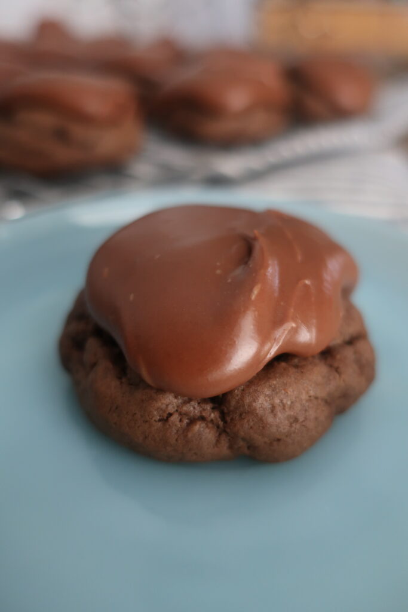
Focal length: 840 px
Length of the blurred background cookie at (x=226, y=98) (longest side)?
A: 0.130 meters
B: 0.063 meters
B
Tell which is farther away: the chocolate cookie at (x=226, y=415) or the blurred background cookie at (x=226, y=98).
A: the blurred background cookie
B: the chocolate cookie
A
